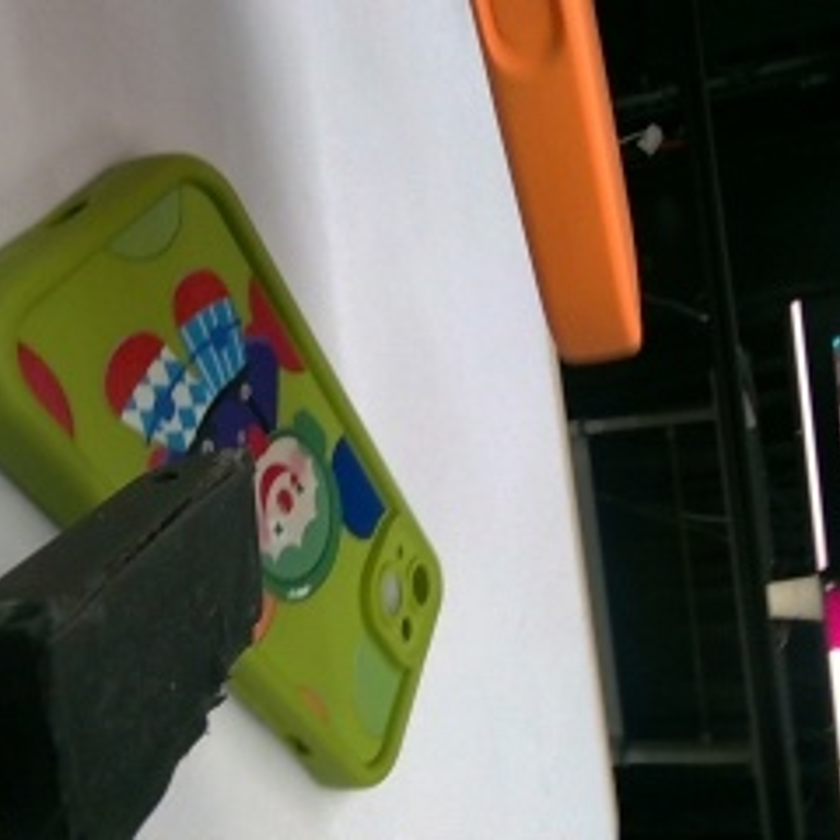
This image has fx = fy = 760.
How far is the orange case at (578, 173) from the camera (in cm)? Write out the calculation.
Actual size ~ 1.3 cm
Edges: (514, 186), (621, 165)
Apparent size = sqrt((621 - 514)**2 + (186 - 165)**2) = 109 px
Depth = focal length * actual size / apparent size = 760 * 1.3 / 109 = 9.1 cm
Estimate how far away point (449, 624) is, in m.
0.278
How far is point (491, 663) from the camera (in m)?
0.313
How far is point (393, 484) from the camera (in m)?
0.223
